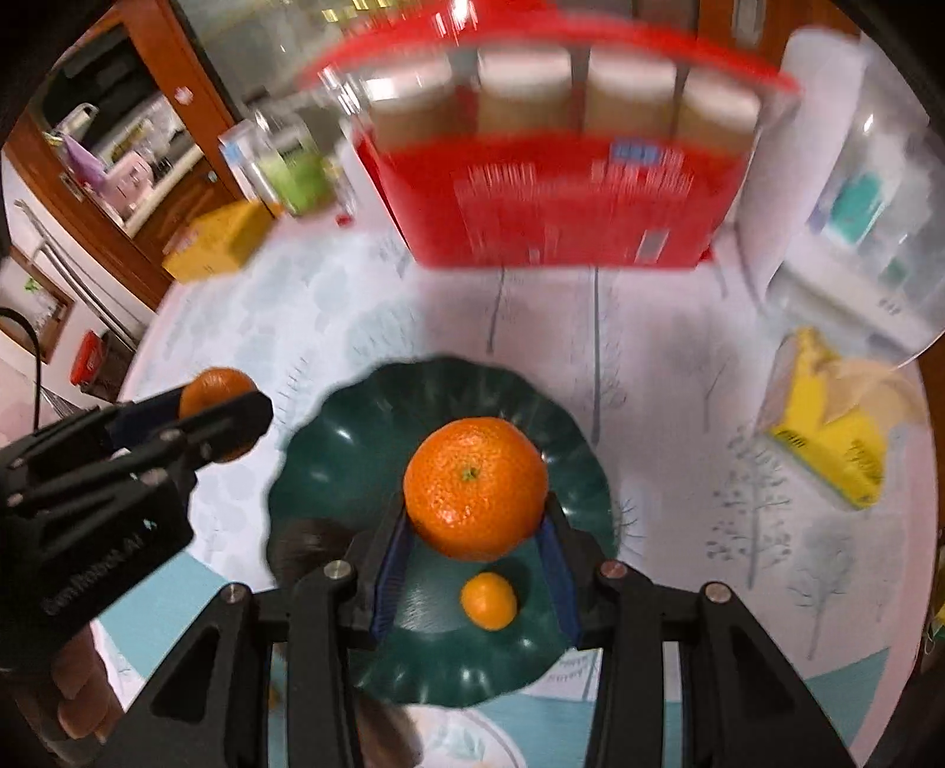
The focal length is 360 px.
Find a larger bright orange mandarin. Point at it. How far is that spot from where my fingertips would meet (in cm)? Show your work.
Where the fingertips would meet: at (477, 505), depth: about 12.9 cm
Larger bright orange mandarin: at (477, 478), depth: about 10.2 cm
Ahead = object depth - fingertip depth = 10.2 - 12.9 = -2.7 cm
Right of the fingertips: about 0.0 cm
Down from the fingertips: about -1.6 cm
Straight-line distance = sqrt(ahead^2 + right^2 + down^2) = sqrt((-2.7)^2 + 0.0^2 + (-1.6)^2) = 3.1 cm
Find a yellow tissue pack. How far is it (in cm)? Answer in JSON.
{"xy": [221, 241], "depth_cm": 35.1}
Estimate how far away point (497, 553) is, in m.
0.11
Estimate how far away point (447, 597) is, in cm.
21.3
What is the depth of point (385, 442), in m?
0.26
